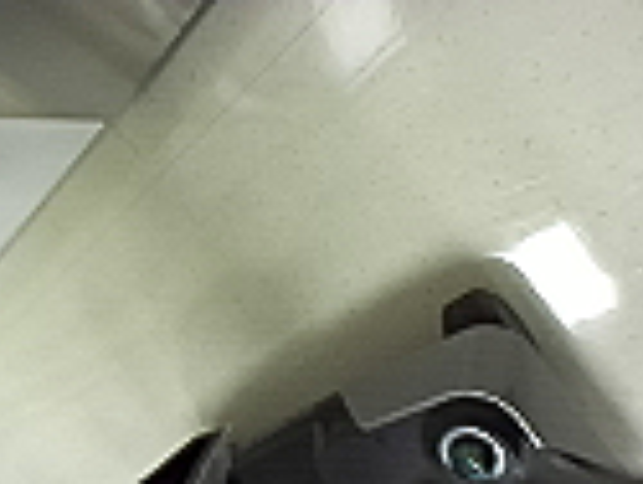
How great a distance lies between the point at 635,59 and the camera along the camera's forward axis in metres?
0.56

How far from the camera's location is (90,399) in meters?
1.08

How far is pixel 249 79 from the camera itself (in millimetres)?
754

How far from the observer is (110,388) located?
1.04 m

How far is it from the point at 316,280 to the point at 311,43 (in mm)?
374

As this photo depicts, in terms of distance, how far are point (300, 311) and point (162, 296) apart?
30.9 centimetres

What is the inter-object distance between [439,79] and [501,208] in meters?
0.20

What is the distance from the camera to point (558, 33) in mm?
590

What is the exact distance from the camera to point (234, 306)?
2.801ft

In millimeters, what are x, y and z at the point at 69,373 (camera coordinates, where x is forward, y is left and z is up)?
(1094, 607, -317)

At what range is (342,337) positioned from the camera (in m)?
0.78

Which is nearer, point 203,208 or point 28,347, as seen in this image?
point 203,208

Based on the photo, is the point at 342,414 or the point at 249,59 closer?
the point at 342,414

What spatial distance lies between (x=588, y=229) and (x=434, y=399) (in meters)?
0.33

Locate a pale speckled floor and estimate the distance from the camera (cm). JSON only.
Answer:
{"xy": [388, 193], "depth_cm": 70.5}

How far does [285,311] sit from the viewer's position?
812 mm

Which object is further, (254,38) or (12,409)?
(12,409)

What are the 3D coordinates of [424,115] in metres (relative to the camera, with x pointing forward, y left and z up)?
(0.666, -0.145, 0.179)
